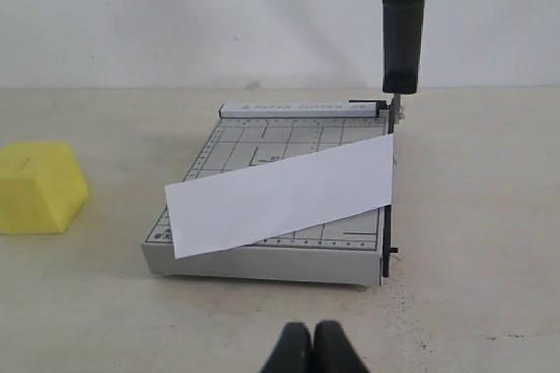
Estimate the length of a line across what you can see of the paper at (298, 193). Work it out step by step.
Physical span ~ 18.1 cm
Opposite edges: (170, 223), (392, 172)
Span in pixels = sqrt((392 - 170)**2 + (223 - 172)**2) = 228 px
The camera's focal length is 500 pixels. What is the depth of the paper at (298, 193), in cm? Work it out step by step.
Distance from the camera = focal length * physical span / span in pixels = 500 * 18.1 / 228 = 39.7 cm
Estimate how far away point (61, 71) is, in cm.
71.7
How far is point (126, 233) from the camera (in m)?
0.45
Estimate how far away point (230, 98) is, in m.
0.66
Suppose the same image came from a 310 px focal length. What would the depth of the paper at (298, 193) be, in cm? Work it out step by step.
Distance from the camera = focal length * physical span / span in pixels = 310 * 18.1 / 228 = 24.6 cm
